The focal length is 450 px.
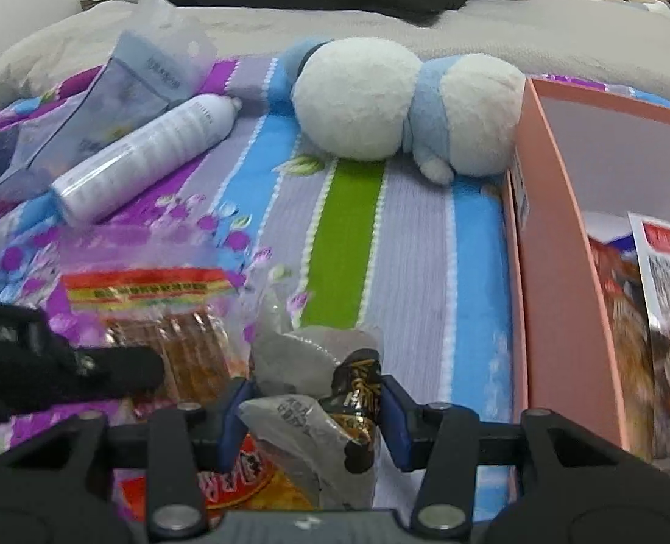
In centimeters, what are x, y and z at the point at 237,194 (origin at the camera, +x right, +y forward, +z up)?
(-8.8, 39.9, 7.1)

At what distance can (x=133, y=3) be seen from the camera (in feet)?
2.538

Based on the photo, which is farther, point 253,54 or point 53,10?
point 53,10

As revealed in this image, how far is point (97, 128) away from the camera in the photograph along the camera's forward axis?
373mm

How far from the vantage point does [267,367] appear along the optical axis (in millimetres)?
134

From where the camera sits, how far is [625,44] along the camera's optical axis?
539 millimetres

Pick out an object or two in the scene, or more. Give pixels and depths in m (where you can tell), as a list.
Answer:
- pink box (535, 243): 0.255 m
- clear pouch (121, 109)
- white spray bottle (145, 164): 0.398 m

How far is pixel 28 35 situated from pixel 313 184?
1.451 metres

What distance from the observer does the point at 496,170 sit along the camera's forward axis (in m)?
0.362

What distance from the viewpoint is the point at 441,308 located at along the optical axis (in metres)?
0.299

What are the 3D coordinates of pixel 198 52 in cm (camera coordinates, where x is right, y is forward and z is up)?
(-15.1, 45.2, 24.9)

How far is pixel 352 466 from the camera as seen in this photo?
116 millimetres

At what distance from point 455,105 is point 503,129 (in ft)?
0.143

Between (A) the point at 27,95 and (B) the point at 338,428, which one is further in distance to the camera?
(A) the point at 27,95

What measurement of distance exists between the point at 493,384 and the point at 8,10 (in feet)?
5.415

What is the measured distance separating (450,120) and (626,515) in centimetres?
34.6

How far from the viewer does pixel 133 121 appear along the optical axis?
40.0 centimetres

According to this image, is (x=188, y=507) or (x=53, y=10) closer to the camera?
(x=188, y=507)
